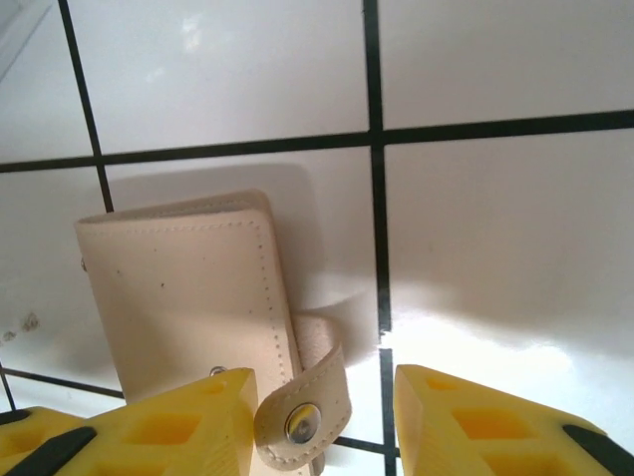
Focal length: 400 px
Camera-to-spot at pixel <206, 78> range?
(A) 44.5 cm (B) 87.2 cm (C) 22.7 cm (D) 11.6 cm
D
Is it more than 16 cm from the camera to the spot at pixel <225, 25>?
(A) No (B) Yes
A
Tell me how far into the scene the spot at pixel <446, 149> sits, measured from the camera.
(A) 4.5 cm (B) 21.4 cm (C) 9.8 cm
C
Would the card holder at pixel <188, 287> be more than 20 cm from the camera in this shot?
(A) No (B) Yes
A
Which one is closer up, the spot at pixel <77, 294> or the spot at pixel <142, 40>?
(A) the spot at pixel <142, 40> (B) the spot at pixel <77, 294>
A
